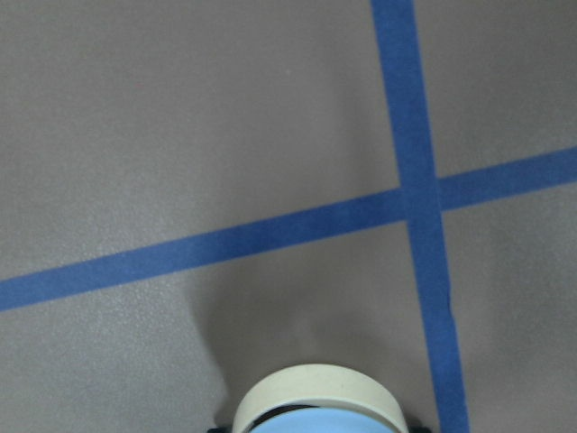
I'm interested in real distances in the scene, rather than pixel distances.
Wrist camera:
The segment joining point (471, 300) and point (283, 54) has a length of 10.5 cm.
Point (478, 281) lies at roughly 14.7 cm from the camera.
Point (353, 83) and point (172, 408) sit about 13.9 cm from each other.
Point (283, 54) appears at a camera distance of 12.0 cm.
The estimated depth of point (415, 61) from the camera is 12.1 cm.
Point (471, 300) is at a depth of 14.9 cm.
